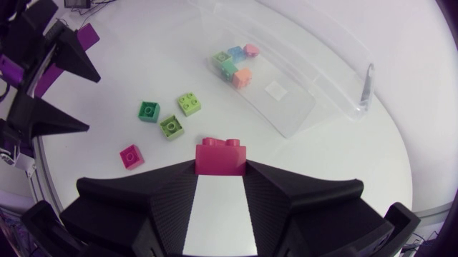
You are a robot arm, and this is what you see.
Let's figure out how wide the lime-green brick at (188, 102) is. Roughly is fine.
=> The lime-green brick at (188, 102): about 31mm.
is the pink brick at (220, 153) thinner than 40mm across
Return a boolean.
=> True
